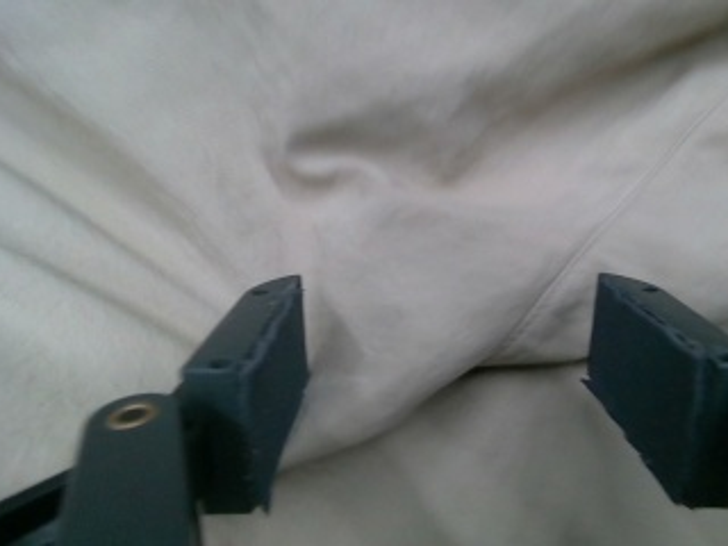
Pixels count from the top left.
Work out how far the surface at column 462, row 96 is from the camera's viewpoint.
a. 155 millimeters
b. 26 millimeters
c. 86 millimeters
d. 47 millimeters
a

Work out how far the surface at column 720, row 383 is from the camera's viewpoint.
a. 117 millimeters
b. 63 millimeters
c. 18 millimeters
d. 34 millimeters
b

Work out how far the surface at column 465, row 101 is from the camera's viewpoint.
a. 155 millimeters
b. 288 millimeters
a

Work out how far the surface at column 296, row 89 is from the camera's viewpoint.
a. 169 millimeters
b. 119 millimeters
a

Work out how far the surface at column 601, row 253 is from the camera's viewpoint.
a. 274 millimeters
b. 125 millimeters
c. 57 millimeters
b

